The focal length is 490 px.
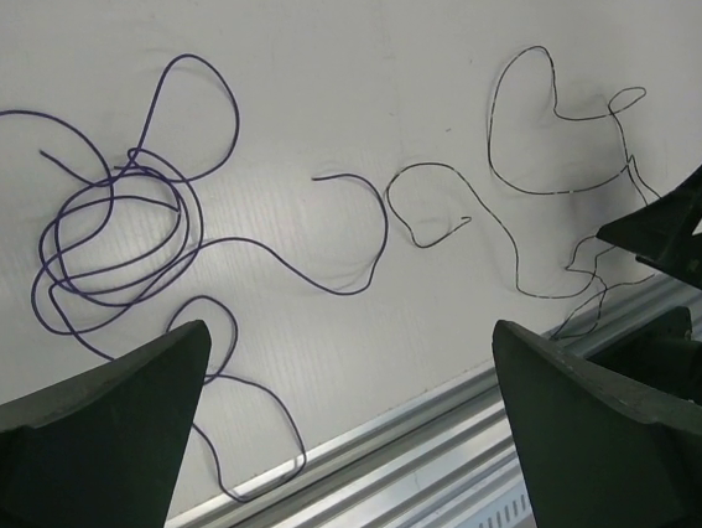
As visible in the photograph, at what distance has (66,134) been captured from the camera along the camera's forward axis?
0.904 ft

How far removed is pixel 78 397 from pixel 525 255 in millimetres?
429

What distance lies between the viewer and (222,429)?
323 millimetres

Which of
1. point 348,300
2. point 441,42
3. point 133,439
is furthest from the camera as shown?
point 441,42

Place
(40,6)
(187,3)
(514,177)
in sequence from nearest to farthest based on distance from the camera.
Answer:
1. (40,6)
2. (187,3)
3. (514,177)

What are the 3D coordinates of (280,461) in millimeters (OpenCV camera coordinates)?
(-53, 143, 344)

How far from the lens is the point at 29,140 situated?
0.27 metres

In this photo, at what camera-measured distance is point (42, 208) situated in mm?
270

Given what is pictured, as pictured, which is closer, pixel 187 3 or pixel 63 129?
pixel 63 129

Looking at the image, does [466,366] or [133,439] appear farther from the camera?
[466,366]

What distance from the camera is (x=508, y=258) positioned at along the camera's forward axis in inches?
17.60

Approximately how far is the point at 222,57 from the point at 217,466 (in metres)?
0.27

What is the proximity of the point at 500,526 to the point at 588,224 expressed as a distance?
0.31m

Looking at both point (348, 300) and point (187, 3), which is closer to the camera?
point (187, 3)

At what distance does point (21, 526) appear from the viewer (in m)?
0.07

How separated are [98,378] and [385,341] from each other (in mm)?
300

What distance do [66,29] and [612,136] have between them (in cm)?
50.5

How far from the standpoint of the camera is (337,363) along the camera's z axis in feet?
1.19

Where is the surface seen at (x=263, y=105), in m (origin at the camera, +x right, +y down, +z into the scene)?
(-0.062, -0.107, 0.332)

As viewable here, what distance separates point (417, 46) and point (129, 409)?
0.37 metres

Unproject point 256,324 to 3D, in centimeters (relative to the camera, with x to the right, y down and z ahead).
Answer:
(-6.7, 4.2, 33.3)

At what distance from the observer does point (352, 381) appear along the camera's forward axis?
0.37 m

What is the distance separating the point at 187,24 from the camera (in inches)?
12.12
